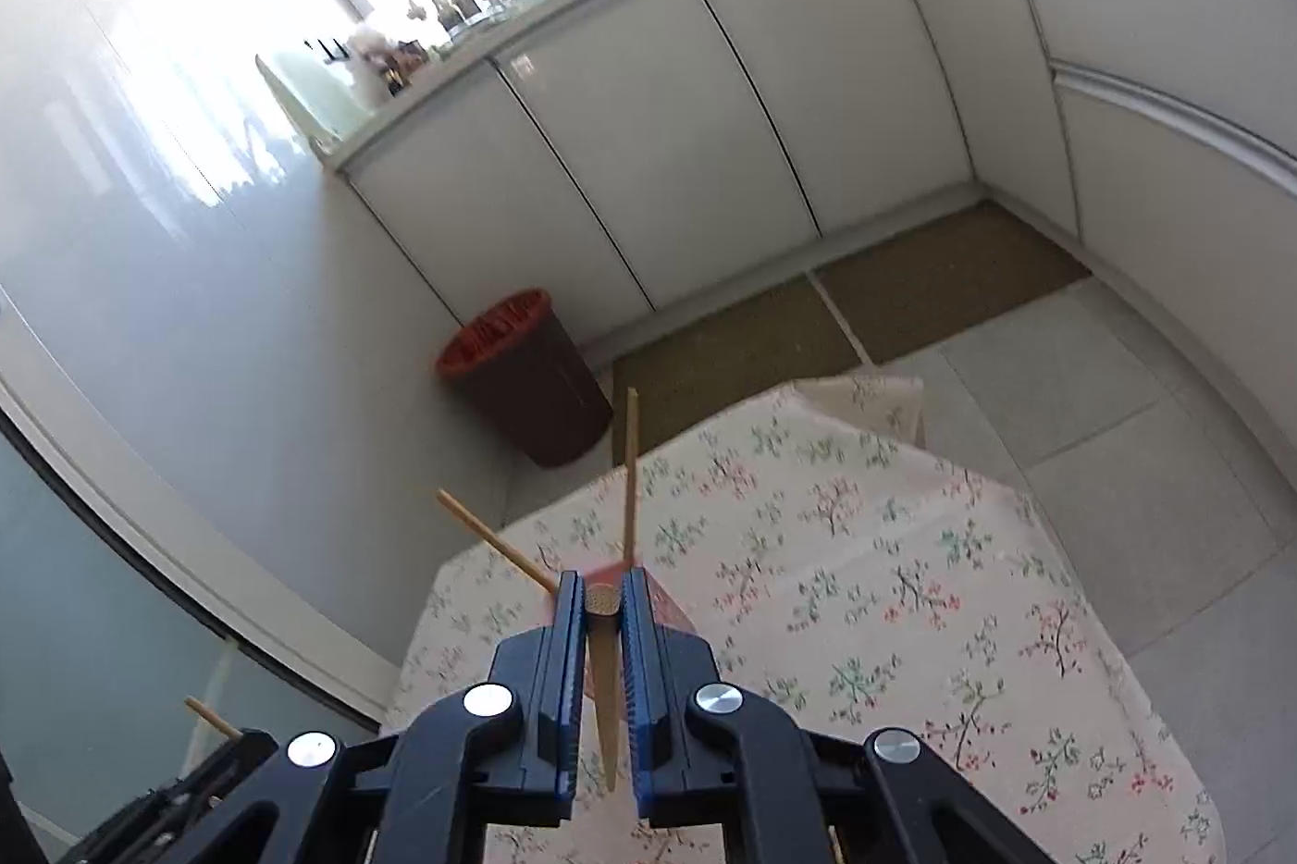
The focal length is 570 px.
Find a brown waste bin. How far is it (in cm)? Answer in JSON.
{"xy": [512, 358], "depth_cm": 98.8}
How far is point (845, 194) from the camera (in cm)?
101.7
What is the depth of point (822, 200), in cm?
102.9
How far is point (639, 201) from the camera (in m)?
1.058
